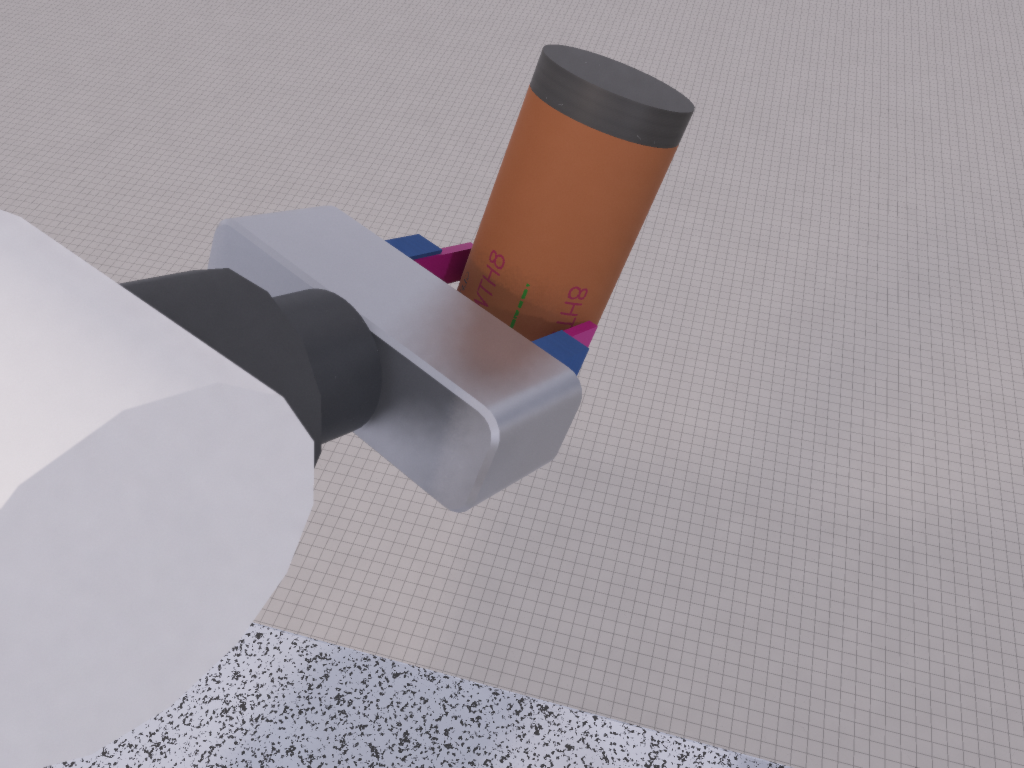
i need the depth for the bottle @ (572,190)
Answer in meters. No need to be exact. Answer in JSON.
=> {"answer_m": 0.37}
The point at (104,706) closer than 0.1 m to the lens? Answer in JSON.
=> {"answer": false}
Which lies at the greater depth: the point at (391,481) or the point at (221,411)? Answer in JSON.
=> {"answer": "point at (391,481)"}
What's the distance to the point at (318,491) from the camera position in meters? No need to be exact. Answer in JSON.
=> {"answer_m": 1.77}
